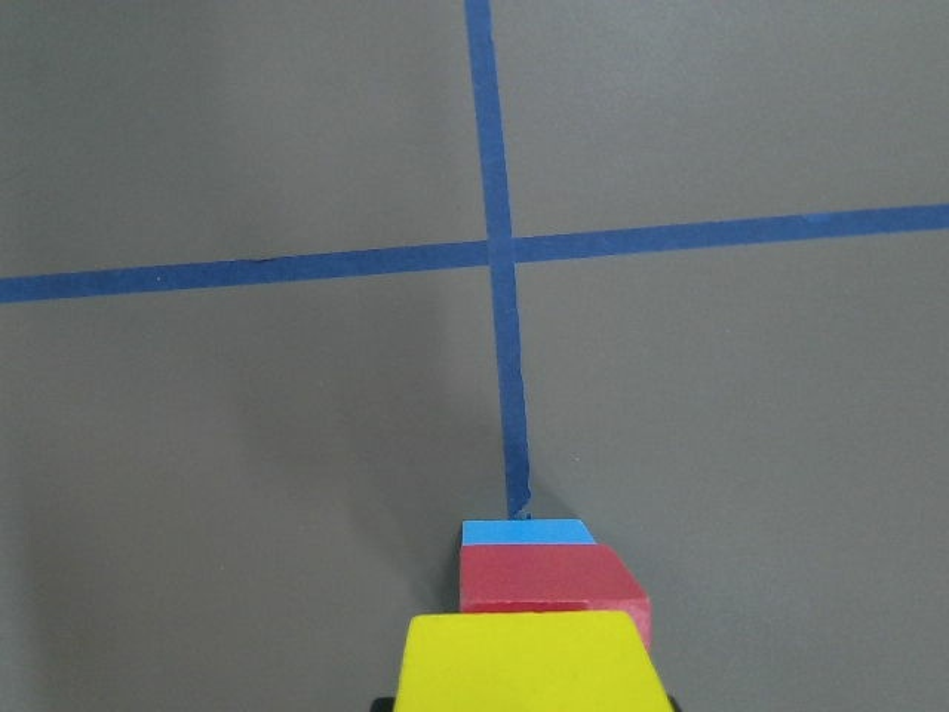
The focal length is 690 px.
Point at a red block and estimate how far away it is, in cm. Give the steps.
Pixel: (525, 577)
Edges: (462, 565), (648, 599)
Span in the image = sqrt((648 - 462)^2 + (599 - 565)^2) = 189 px
True span: about 5.5 cm
Depth = focal length * true span / span in the image = 690 * 5.5 / 189 = 20.1 cm
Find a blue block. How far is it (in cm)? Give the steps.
Pixel: (509, 530)
Edges: (463, 532), (589, 531)
Span in the image = sqrt((589 - 463)^2 + (532 - 531)^2) = 126 px
True span: about 4.7 cm
Depth = focal length * true span / span in the image = 690 * 4.7 / 126 = 25.7 cm
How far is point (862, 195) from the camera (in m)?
0.272
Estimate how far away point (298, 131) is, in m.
0.271
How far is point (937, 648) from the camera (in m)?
0.278
